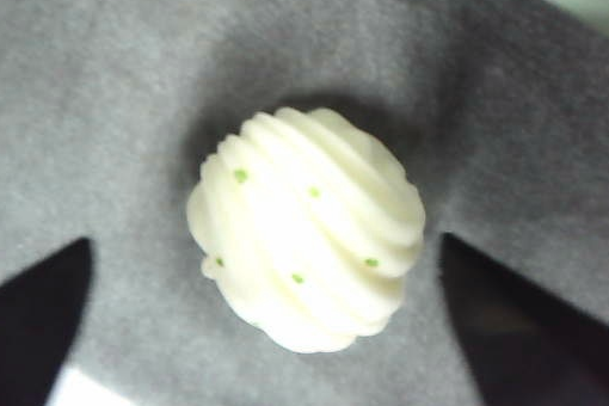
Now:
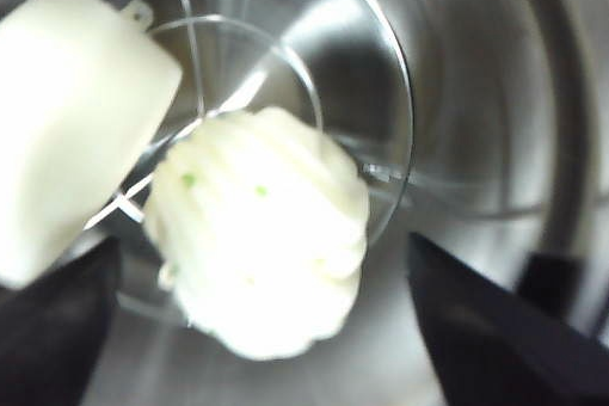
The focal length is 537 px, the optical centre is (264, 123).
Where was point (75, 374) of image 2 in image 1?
on the gripper
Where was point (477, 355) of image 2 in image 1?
on the gripper
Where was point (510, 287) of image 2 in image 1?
on the gripper
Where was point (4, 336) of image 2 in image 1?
on the gripper
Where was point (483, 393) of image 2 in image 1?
on the gripper
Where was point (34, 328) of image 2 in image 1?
on the gripper
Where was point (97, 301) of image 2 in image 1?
on the gripper
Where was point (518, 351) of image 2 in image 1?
on the gripper
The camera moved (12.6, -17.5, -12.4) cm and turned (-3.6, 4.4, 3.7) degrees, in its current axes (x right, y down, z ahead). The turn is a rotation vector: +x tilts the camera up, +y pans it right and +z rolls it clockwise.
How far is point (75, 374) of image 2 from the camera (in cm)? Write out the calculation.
Same point in image 1: it moves with the camera, so can't triangulate
Depth by eye ≈ 10.2 cm
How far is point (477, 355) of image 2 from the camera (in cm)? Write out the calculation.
Same point in image 1: it moves with the camera, so can't triangulate
Depth by eye ≈ 9.2 cm
